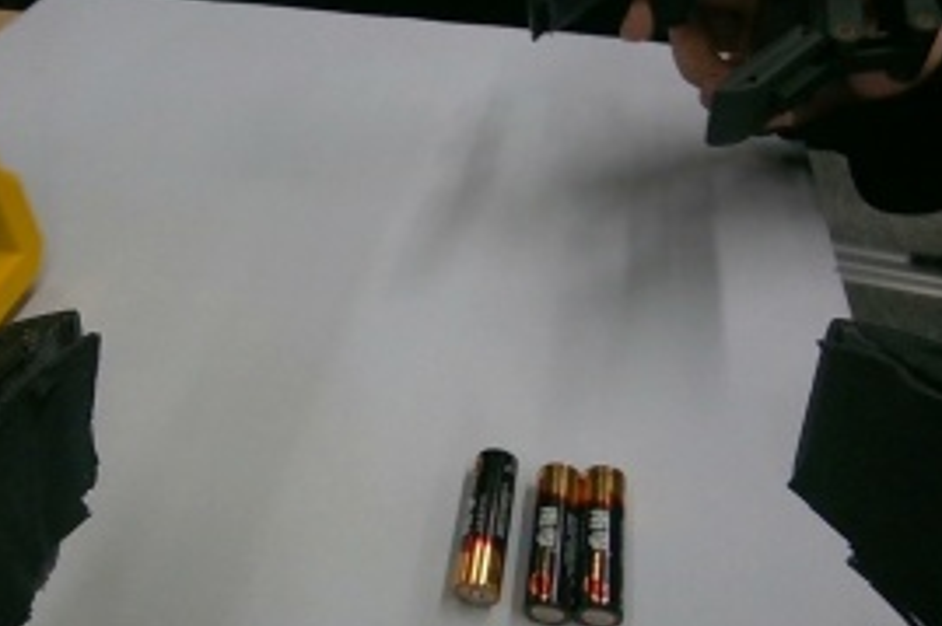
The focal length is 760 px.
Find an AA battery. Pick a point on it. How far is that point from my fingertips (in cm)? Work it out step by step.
Where the fingertips would meet: pixel (439, 369), depth ≈ 11.4 cm
AA battery: pixel (558, 484), depth ≈ 24.0 cm
Forward = object depth − fingertip depth = 24.0 − 11.4 = 12.6 cm
Right of the fingertips ≈ 4.9 cm
Down from the fingertips ≈ 4.5 cm
Total distance = √(forward² + right² + down²) = √(12.6² + 4.9² + 4.5²) = 14.2 cm
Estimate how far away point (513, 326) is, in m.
0.31
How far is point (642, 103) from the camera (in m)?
0.43
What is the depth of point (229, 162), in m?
0.39
